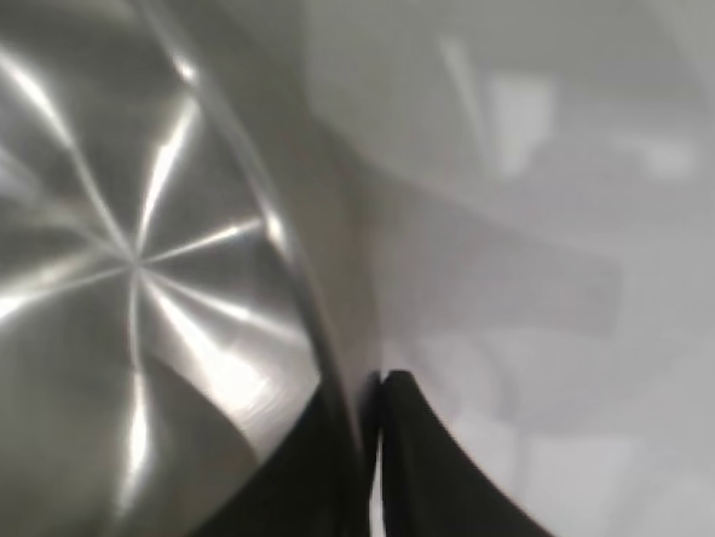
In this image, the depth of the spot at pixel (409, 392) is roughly 11.1 cm.
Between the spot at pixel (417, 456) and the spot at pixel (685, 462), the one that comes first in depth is the spot at pixel (417, 456).
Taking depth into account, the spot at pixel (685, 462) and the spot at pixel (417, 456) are 13.0 cm apart.
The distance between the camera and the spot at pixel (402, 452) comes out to 9.3 cm.
